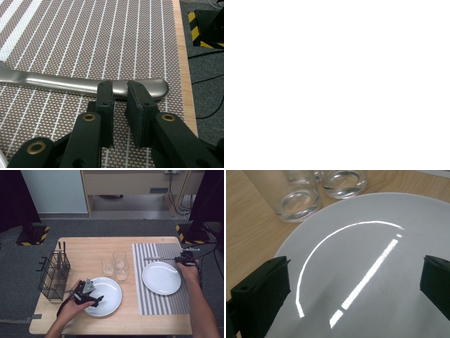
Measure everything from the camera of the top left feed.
Question: depth from camera for the steel table knife located at x=63, y=81
No need to be exact.
Answer: Looks like 12 centimetres.

Question: How long would a straight line from the striped placemat located at x=98, y=39 to the steel table knife located at x=63, y=81 be? No need to be exact.
Answer: I get 6 centimetres.

Question: how far is it the spot at pixel x=24, y=115 to the spot at pixel x=83, y=62
No need to be exact.
Answer: About 6 centimetres, straight-line.

Question: the camera and the spot at pixel x=107, y=18 less than 9 centimetres apart? Yes or no?
Answer: no

Question: How far is the striped placemat located at x=98, y=39 from me, looking through this camera? No need to be exact.
Answer: The striped placemat located at x=98, y=39 sits about 15 centimetres away.

Question: distance camera the spot at pixel x=24, y=115
No need to be exact.
Answer: Looks like 11 centimetres.

Question: What depth does the camera see the spot at pixel x=73, y=21 at? No need to be exact.
Answer: About 16 centimetres.

Question: Compare the depth of the spot at pixel x=83, y=62 and the spot at pixel x=150, y=21. Which is farther?
Answer: The spot at pixel x=150, y=21 is more distant.

